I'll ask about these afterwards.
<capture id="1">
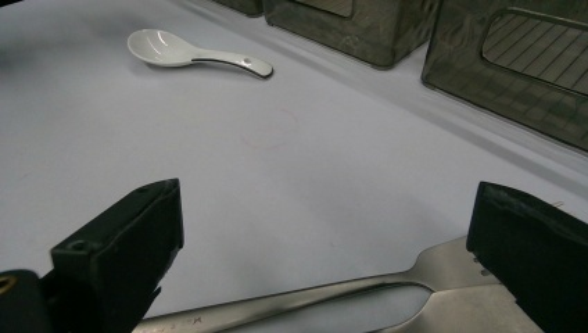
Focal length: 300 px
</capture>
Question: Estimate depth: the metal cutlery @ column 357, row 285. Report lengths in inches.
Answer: 5.1 in

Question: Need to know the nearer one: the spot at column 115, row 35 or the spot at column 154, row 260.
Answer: the spot at column 154, row 260

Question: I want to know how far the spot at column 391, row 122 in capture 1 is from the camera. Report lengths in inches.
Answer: 7.6 in

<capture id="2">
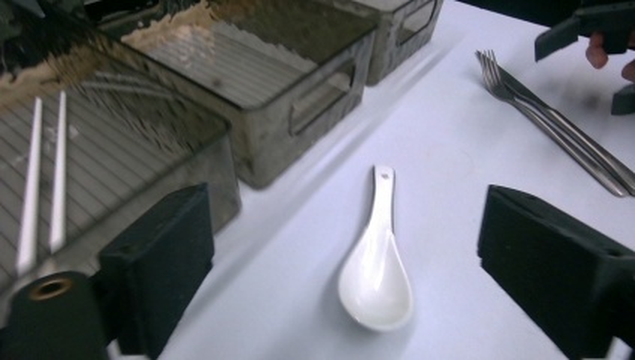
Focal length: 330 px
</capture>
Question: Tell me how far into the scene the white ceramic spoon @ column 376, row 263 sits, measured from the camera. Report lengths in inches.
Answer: 8.3 in

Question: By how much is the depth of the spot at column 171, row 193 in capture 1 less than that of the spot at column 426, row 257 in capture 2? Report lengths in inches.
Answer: 5.6 in

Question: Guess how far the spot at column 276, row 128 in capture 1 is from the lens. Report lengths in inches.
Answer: 7.9 in

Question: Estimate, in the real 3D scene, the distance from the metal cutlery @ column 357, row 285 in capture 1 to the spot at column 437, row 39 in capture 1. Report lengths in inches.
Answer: 6.2 in

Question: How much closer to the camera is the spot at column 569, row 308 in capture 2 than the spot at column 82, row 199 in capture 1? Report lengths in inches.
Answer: 4.6 in

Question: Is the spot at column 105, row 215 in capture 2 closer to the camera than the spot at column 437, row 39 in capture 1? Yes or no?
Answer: yes

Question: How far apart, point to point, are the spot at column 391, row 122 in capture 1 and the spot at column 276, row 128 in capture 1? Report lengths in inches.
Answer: 2.9 in

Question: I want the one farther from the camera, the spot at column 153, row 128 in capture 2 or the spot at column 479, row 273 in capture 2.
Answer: the spot at column 153, row 128 in capture 2

